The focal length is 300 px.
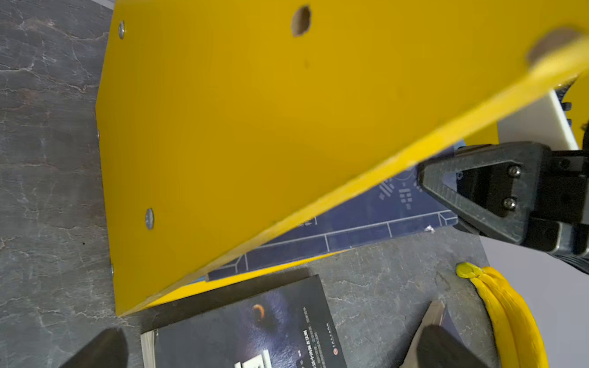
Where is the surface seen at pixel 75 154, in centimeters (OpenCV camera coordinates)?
(-21.3, -2.7, 26.7)

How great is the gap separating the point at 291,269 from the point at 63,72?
32.9 centimetres

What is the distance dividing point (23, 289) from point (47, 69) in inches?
8.04

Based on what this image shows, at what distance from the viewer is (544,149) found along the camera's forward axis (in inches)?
7.92

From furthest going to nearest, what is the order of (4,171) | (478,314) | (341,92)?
(478,314) → (4,171) → (341,92)

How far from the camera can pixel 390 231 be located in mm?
202

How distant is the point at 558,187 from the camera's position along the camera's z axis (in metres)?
0.202

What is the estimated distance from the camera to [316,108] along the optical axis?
0.065 meters

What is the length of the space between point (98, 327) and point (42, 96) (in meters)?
0.212

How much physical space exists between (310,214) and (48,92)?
332 millimetres

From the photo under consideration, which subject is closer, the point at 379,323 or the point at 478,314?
the point at 379,323

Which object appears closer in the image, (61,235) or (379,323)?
(61,235)

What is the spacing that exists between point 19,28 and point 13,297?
0.252 metres

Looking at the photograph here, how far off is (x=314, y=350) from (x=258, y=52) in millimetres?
328

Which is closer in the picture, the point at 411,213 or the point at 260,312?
the point at 411,213

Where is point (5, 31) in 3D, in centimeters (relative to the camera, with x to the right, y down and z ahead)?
(-29.1, -14.3, 26.6)

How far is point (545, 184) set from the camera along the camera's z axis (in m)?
0.206

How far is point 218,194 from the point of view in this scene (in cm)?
9.8

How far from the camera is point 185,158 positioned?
119 mm

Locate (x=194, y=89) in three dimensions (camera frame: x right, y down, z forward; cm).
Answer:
(-3.9, -3.4, 10.9)

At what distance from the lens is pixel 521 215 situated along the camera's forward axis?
20.4 cm

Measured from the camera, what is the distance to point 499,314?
0.614m

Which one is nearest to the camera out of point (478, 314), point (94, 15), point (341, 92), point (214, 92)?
point (341, 92)
